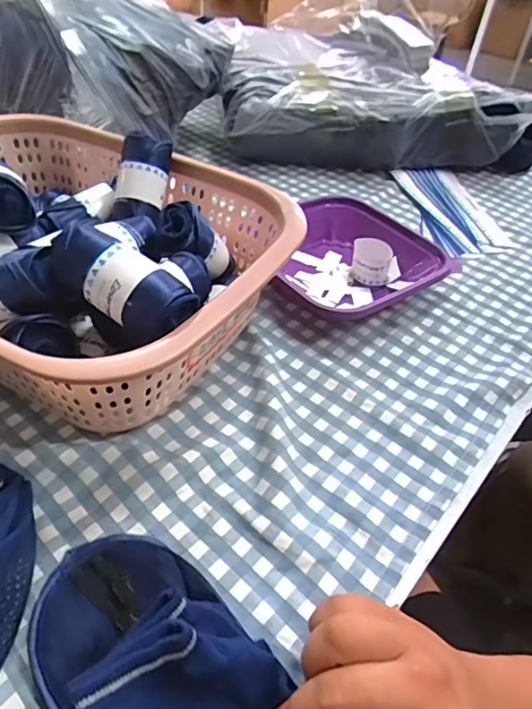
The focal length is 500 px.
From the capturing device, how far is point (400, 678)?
0.726 ft

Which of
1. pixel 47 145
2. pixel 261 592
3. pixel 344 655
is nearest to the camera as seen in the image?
pixel 344 655

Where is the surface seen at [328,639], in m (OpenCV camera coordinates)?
(0.029, 0.131, 0.230)

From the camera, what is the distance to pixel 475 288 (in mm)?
554

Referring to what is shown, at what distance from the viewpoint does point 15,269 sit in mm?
325

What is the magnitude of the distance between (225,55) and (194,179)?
0.347 metres

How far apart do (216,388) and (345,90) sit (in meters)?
0.506

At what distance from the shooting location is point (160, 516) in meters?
0.330

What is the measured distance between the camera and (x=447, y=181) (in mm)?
749

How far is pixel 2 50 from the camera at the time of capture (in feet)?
1.821

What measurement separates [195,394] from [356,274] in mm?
235

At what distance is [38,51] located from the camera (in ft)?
1.801

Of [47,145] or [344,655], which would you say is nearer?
[344,655]

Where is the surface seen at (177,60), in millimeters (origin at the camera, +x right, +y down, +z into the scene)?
(-114, -379, 646)

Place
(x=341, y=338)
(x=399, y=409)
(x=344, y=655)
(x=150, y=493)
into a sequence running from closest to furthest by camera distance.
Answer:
(x=344, y=655), (x=150, y=493), (x=399, y=409), (x=341, y=338)

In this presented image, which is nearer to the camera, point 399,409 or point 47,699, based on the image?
point 47,699

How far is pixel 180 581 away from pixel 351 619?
102 millimetres

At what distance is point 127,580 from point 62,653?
4.5 centimetres

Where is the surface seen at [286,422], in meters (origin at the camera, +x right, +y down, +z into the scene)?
(0.016, 0.053, 0.387)

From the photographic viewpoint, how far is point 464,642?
3.416ft

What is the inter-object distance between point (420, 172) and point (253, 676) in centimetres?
70.8

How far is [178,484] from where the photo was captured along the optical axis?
34.3 centimetres

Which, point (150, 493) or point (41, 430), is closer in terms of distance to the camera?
point (150, 493)
